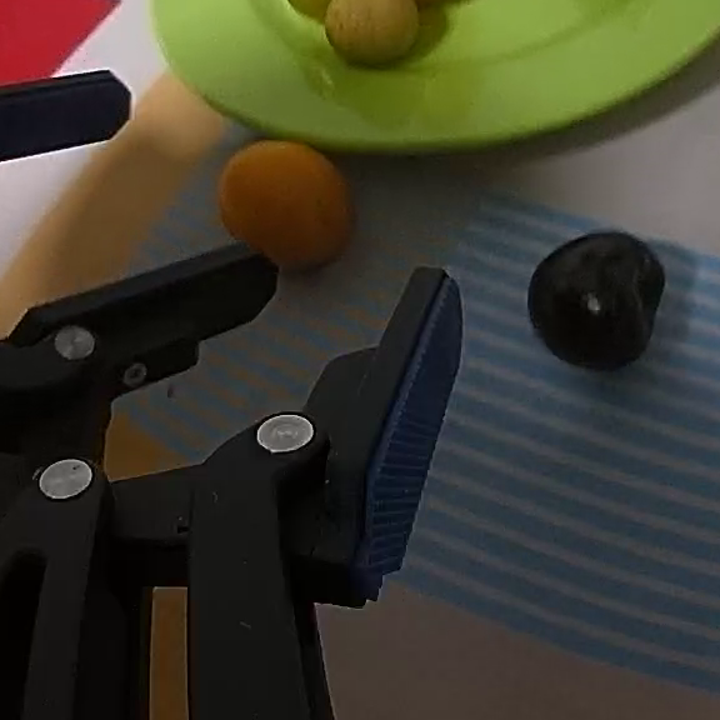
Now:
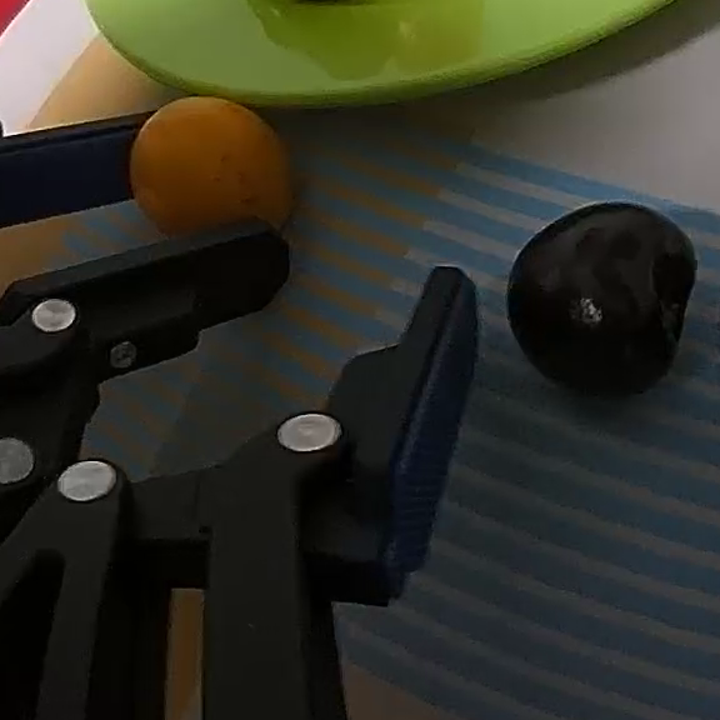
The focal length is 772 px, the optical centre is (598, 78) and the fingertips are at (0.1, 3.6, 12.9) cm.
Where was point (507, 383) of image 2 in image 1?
[518, 364]
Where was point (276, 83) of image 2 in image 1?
[329, 131]
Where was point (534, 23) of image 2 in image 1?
[541, 96]
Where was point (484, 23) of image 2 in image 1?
[499, 92]
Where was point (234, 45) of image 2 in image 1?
[292, 97]
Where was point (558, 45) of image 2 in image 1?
[562, 116]
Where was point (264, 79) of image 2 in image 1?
[319, 127]
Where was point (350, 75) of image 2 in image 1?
[388, 128]
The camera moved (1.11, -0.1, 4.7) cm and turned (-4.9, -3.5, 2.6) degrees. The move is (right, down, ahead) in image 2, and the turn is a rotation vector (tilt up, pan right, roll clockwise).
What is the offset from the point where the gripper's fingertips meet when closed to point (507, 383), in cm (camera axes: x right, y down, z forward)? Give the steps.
Match in image 1: (518, 364)
Lens distortion: large, but it has little effect on this depth
Corrected for the turn = (518, 364) rotated by (4.9, 3.5, -2.6) degrees = (578, 292)
Disparity in y = 292 - 383 = -91 px
Pixels from centre = 292 - 78 = 214 px
Depth = (focal length × move down - pixels from centre × move ahead) / disparity = (772 × (-0.1) - 214 × 4.7) / (-91) = (-77.2 - 1005.8) / (-91) = -1083 / (-91) = 11.9 cm
Right of the camera ≈ -1.5 cm
Down from the camera ≈ 5.0 cm
From the fingertips = (right, down, depth) - fingertips = (-1.5, 5.0, 11.9) - (0.1, 3.6, 12.9) = (-1.6, 1.4, -1.0) cm
Would the fingertips close on that exact spot? maybe
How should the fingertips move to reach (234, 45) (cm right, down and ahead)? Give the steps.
Match in image 1: (292, 97)
Lens distortion: too large to triangulate
Depth ≈ 15.5 cm
Right of the camera ≈ -8.0 cm
Down from the camera ≈ -0.7 cm
From the fingertips = (right, down, depth) - fingertips = (-8.0, -0.7, 15.5) - (0.1, 3.6, 12.9) = (-8.1, -4.3, 2.6) cm
Would the fingertips close on that exact spot? no
